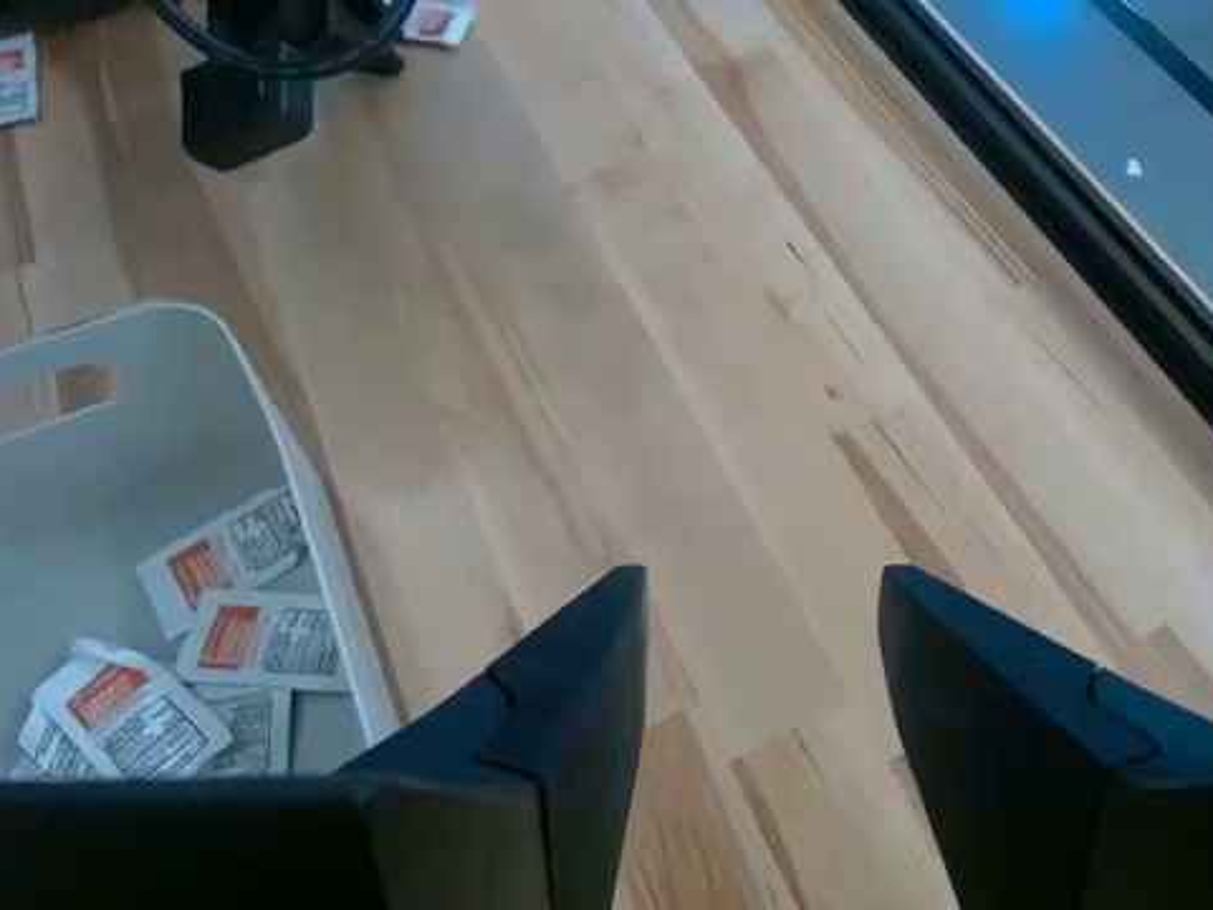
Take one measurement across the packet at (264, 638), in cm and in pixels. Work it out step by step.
Physical size ≈ 3.0 cm
Endpoints: (262, 683), (267, 592)
Apparent size = √((267 − 262)² + (683 − 592)²) = 91 px
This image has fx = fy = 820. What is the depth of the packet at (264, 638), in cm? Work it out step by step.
Depth = focal length × physical size / apparent size = 820 × 3.0 / 91 = 27.0 cm
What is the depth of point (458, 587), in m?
0.287
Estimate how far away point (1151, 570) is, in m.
0.296
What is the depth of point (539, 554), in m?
0.294
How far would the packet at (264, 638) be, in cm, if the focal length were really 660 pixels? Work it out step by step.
Depth = focal length × physical size / apparent size = 660 × 3.0 / 91 = 21.8 cm
